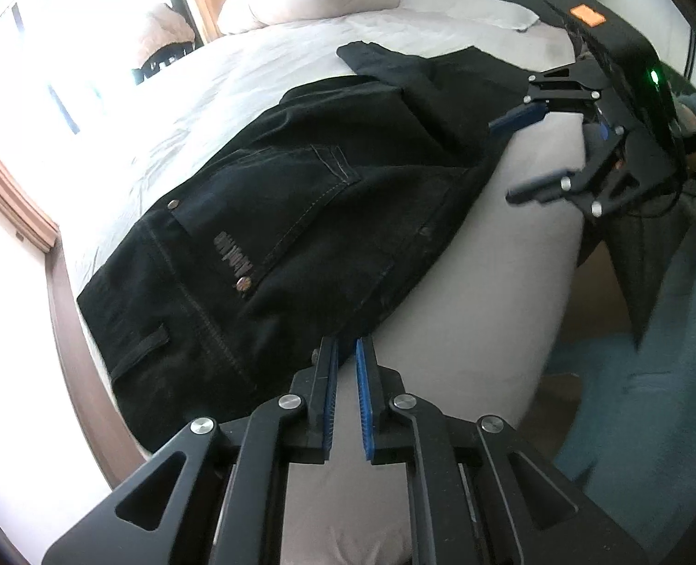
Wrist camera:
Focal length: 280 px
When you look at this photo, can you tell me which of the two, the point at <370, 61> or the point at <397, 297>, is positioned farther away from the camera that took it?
point at <370, 61>
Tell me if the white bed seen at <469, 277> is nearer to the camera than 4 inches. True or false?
false
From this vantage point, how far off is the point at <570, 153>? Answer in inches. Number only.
9.7
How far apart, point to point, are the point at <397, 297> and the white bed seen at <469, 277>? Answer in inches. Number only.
2.3
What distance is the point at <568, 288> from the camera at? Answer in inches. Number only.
7.0
